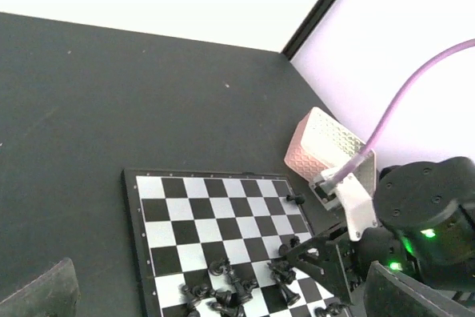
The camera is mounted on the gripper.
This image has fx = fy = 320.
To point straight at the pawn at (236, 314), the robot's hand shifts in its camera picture down.
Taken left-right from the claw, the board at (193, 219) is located 3.8 centimetres left.
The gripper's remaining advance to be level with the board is 25.7 centimetres.
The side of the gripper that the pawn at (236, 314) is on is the right.
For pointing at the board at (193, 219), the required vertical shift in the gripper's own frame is down.
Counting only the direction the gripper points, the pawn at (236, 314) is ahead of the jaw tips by 16.0 centimetres.
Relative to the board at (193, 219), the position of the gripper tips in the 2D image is lower.
